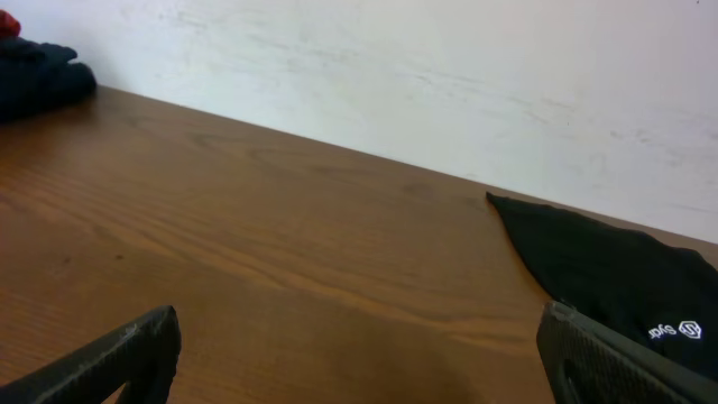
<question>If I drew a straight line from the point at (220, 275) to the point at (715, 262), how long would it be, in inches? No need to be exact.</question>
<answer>27 inches</answer>
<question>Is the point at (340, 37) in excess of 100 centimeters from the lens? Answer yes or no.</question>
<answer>no</answer>
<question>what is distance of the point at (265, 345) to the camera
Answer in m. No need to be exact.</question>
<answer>0.28 meters</answer>
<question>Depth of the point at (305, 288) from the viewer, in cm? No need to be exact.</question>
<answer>33 centimeters</answer>
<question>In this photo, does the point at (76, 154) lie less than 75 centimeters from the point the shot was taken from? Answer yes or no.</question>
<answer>yes</answer>
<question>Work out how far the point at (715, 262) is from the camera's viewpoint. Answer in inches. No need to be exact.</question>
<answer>21 inches</answer>
